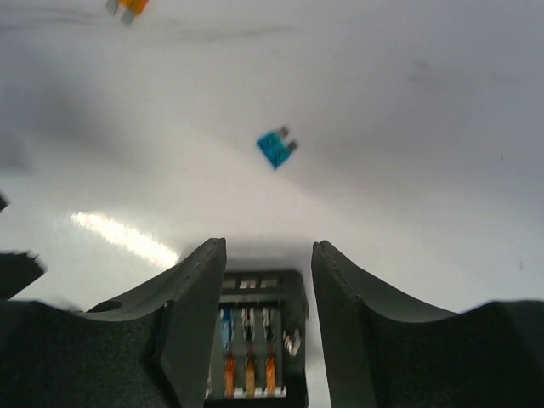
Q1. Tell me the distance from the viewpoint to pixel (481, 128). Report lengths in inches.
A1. 7.4 inches

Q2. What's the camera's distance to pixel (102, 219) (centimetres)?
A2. 20.6 centimetres

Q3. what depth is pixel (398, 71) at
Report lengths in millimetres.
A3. 180 millimetres

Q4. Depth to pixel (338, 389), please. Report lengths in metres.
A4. 0.095 metres

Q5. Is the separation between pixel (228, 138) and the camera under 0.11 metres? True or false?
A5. False

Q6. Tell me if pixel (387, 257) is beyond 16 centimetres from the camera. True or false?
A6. True

